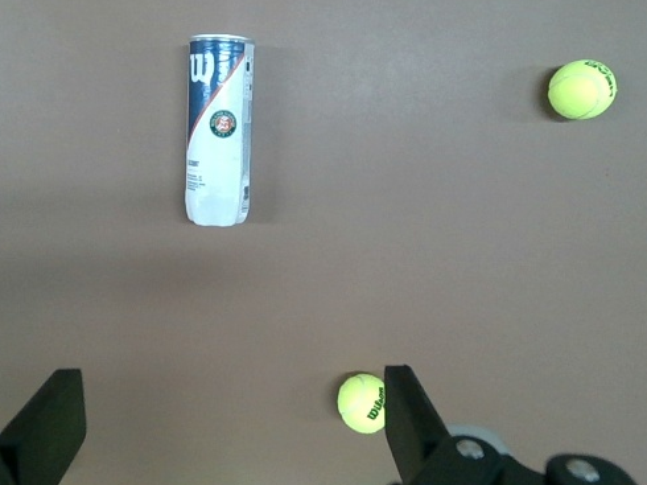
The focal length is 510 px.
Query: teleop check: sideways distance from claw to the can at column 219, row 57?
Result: 1.4 inches to the left
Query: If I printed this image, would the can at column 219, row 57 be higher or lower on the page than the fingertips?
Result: higher
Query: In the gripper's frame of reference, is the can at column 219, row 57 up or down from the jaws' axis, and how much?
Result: 6.0 inches up
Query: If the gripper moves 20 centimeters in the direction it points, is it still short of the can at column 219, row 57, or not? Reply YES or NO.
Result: YES
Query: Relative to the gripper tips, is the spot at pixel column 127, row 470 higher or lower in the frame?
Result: lower
